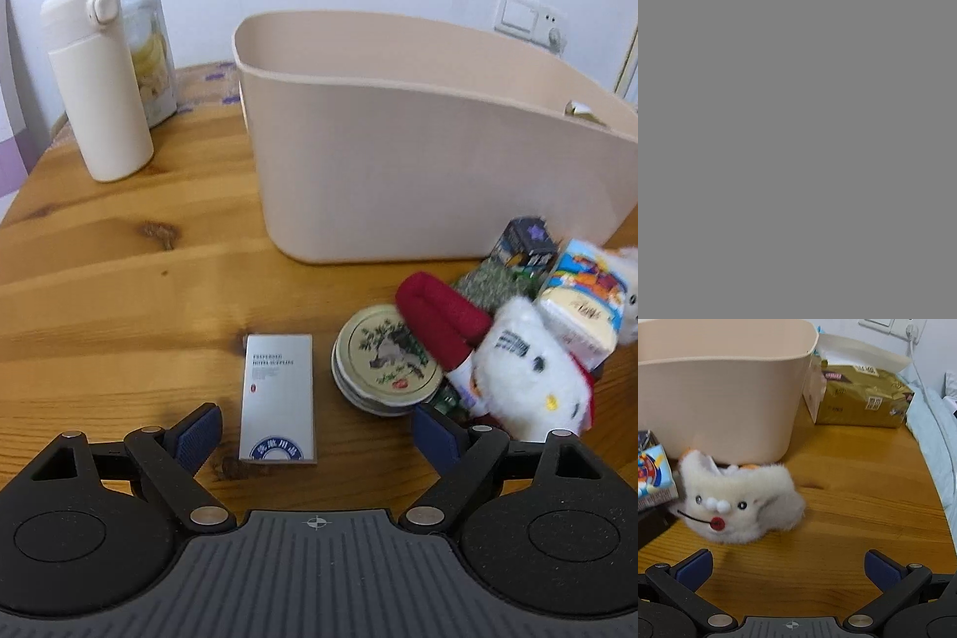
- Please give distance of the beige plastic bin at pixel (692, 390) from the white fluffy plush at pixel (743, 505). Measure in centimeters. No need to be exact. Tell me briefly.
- 9 cm or so.
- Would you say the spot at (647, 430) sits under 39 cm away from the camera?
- yes
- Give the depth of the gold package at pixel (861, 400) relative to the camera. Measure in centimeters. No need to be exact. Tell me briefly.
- About 27 cm.
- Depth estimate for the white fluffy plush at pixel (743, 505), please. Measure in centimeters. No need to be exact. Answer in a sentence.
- The white fluffy plush at pixel (743, 505) sits about 16 cm away.
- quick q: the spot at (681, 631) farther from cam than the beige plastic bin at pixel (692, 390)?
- no
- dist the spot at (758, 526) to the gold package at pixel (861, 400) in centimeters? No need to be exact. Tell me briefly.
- 20 cm or so.
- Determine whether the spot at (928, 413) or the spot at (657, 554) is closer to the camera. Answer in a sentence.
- The spot at (657, 554) is closer to the camera.
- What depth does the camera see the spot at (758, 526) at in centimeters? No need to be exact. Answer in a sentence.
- The spot at (758, 526) sits about 17 cm away.
